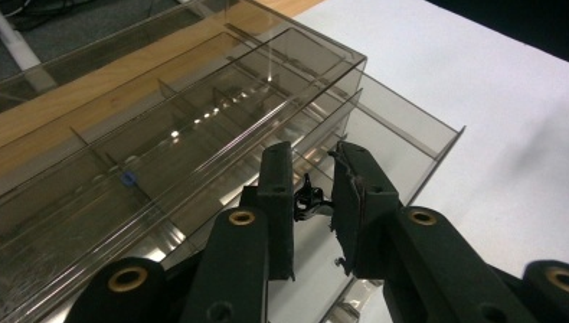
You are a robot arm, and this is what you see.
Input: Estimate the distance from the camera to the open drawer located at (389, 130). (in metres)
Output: 0.212 meters.
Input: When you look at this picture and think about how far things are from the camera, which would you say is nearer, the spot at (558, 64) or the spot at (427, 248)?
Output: The spot at (427, 248).
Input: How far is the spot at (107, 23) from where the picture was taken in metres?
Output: 1.384 meters.
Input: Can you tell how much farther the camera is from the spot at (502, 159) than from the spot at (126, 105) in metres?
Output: 0.062 meters.
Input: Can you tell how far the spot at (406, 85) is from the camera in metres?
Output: 0.352 meters.
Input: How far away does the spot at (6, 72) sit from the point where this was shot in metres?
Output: 1.225 meters.
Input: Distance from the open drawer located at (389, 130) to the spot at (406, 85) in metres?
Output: 0.168 meters.
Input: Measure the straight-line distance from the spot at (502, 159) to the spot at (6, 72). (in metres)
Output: 1.651 meters.
